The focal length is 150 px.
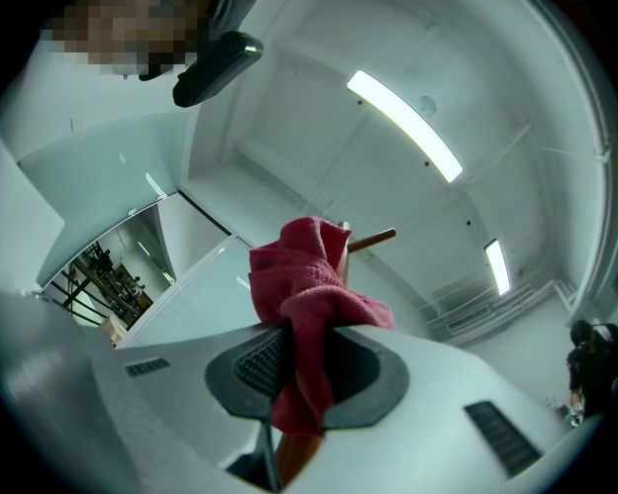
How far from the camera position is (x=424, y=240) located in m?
1.659

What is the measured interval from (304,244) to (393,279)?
251.8 centimetres

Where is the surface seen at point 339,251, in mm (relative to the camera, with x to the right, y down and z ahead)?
(24, 4, 118)

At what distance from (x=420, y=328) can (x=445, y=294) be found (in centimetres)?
71.6

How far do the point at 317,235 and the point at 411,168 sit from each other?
179.2 centimetres

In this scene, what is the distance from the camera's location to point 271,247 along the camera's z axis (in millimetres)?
116

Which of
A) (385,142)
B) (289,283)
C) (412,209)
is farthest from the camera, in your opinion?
(412,209)

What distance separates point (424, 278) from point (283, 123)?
286.3cm

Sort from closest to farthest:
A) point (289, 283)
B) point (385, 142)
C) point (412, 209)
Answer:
point (289, 283)
point (385, 142)
point (412, 209)

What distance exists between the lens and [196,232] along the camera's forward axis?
139.2 centimetres

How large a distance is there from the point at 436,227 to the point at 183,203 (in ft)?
9.407

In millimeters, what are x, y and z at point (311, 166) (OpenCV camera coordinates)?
(29, -948, 1640)

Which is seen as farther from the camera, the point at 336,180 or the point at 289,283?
the point at 336,180

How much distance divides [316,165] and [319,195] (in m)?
0.359

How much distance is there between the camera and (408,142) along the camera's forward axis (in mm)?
1147

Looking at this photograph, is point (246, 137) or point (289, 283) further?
point (246, 137)

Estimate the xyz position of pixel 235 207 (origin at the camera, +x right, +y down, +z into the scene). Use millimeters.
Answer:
(-801, -432, 1501)

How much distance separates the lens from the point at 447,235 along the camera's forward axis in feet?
4.895

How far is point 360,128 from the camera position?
1241 mm

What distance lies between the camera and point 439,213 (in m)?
1.407

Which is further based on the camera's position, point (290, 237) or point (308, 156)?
point (308, 156)

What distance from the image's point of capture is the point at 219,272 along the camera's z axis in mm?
1045

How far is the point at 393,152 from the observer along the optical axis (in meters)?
1.270
